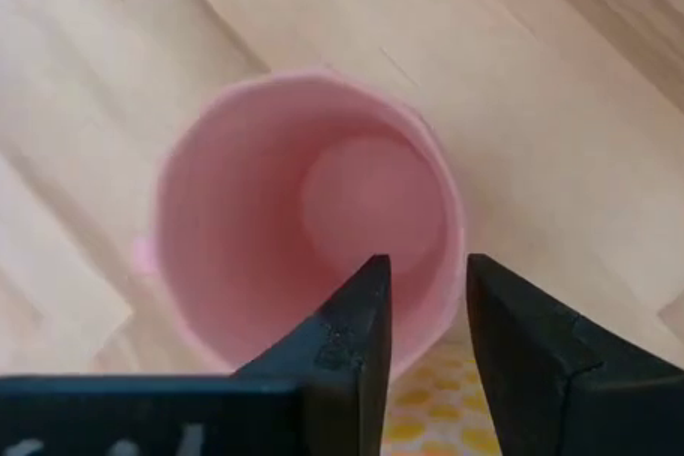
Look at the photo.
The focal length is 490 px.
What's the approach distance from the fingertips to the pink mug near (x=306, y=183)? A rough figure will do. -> About 11cm, forward only.
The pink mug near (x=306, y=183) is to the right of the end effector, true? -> no
